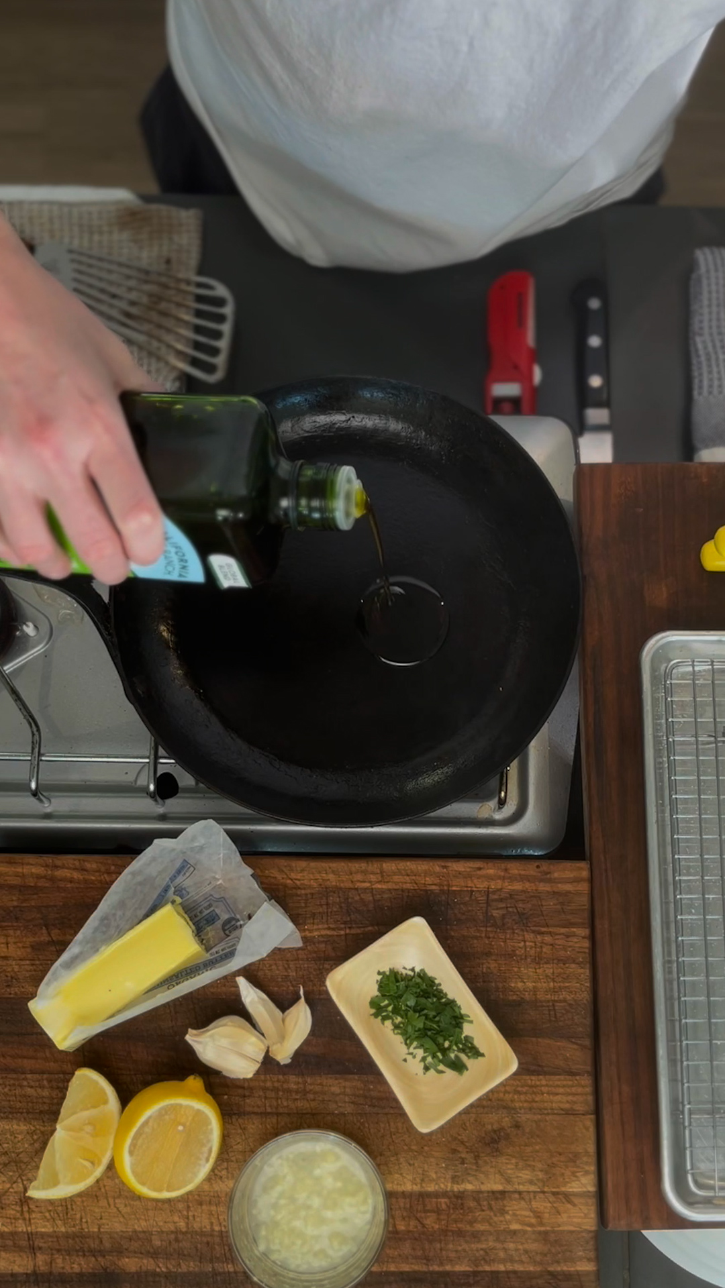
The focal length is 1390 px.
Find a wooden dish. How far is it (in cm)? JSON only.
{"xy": [391, 1048], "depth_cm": 80.8}
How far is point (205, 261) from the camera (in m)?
1.147
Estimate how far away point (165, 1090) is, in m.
0.799
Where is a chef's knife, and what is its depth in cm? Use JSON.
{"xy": [593, 371], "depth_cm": 110.2}
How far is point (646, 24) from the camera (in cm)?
85.8
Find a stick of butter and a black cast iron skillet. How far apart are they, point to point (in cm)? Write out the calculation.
Stick of butter: at (119, 974), depth ~ 79.9 cm
Black cast iron skillet: at (305, 640), depth ~ 84.3 cm
Offset in the image plane ~ 21.9 cm
Depth offset = 84.3 - 79.9 = 4.4 cm
Total distance = sqrt(offset in the image plane**2 + depth offset**2) = sqrt(21.9**2 + 4.4**2) = 22.3 cm
